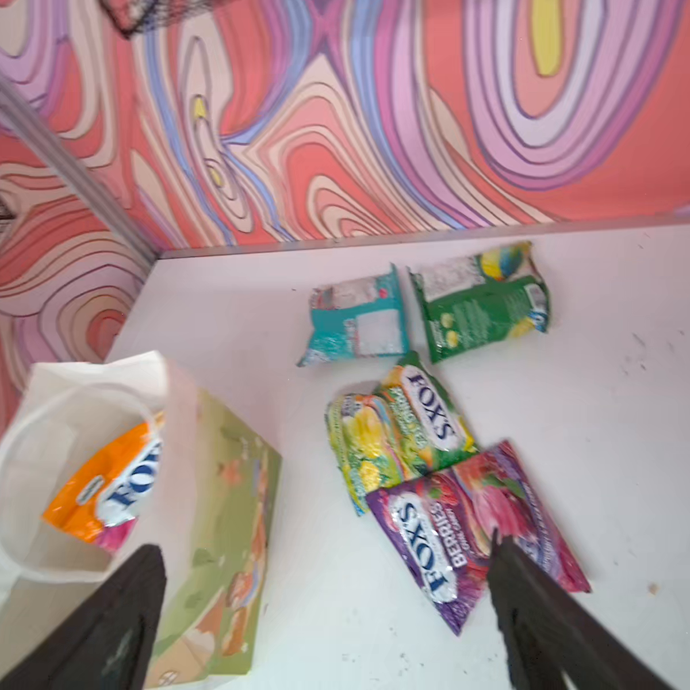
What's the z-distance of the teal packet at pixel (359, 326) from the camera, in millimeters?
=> From the viewpoint of this photo, the teal packet at pixel (359, 326) is 514 mm away.
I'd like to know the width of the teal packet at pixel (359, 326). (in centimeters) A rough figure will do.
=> Measured across, the teal packet at pixel (359, 326) comes to 12 cm.
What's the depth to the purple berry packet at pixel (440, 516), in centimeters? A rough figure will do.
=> The camera sees the purple berry packet at pixel (440, 516) at a depth of 37 cm.
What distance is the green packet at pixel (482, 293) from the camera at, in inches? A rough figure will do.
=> The camera is separated from the green packet at pixel (482, 293) by 19 in.
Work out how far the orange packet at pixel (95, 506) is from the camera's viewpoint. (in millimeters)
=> Along the camera's viewing axis, the orange packet at pixel (95, 506) is 299 mm out.
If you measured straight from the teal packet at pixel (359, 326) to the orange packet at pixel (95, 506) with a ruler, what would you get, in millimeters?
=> The real-world distance between the teal packet at pixel (359, 326) and the orange packet at pixel (95, 506) is approximately 340 mm.
